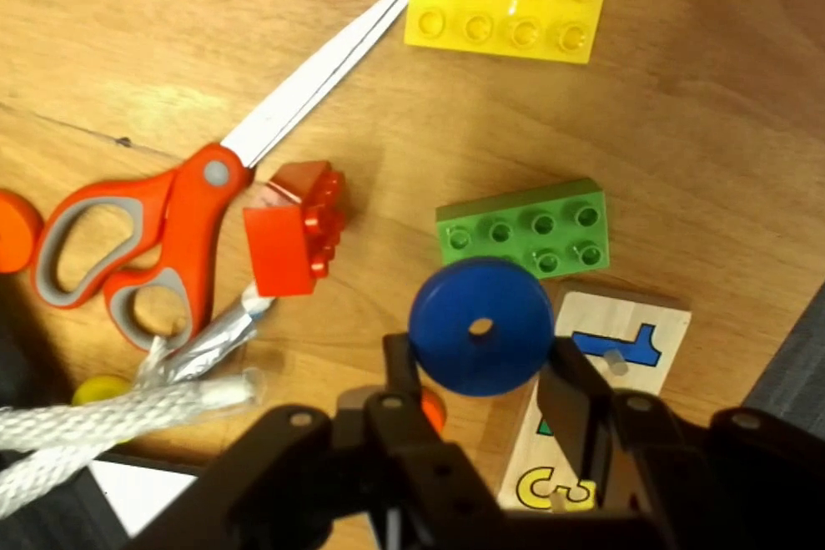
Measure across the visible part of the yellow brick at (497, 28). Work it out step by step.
Physical size ≈ 6.5 cm
Edges: (404, 28), (596, 28)
Size in pixels = 596 − 404 = 192 px
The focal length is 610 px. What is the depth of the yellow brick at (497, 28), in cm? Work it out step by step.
Depth = focal length × physical size / size in pixels = 610 × 6.5 / 192 = 20.7 cm
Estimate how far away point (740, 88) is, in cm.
22.9
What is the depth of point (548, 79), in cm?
23.3
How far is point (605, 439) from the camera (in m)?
0.129
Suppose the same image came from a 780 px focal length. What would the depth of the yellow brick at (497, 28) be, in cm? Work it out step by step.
Depth = focal length × physical size / size in pixels = 780 × 6.5 / 192 = 26.4 cm
